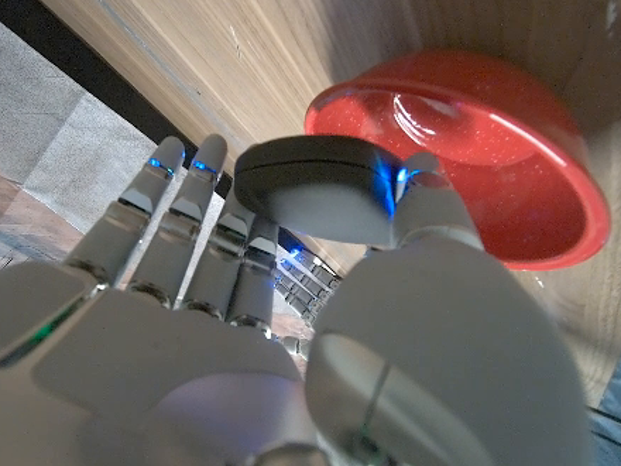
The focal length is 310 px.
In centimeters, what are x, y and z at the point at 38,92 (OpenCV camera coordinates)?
(-45.5, -21.9, 45.1)

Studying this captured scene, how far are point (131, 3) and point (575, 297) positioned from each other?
0.52m

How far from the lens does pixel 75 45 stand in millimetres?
499

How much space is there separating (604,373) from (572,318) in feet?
0.52

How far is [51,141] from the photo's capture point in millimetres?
480

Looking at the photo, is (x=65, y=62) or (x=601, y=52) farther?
(x=65, y=62)

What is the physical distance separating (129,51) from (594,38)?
506mm

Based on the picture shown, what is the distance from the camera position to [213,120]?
48.0cm

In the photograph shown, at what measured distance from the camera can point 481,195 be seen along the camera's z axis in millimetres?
243

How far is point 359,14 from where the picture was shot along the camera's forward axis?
0.19 metres

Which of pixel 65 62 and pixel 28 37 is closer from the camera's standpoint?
pixel 28 37

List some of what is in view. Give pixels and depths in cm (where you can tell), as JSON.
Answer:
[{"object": "red bowl", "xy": [515, 156], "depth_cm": 21.8}, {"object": "glasses case", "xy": [319, 184]}]

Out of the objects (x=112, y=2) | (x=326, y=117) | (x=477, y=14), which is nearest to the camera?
(x=477, y=14)

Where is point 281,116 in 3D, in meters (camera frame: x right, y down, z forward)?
(-0.035, -0.120, 0.347)

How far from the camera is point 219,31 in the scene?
0.891 feet

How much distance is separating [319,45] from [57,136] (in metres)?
0.52

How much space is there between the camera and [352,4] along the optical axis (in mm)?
185

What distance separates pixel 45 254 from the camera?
0.51m
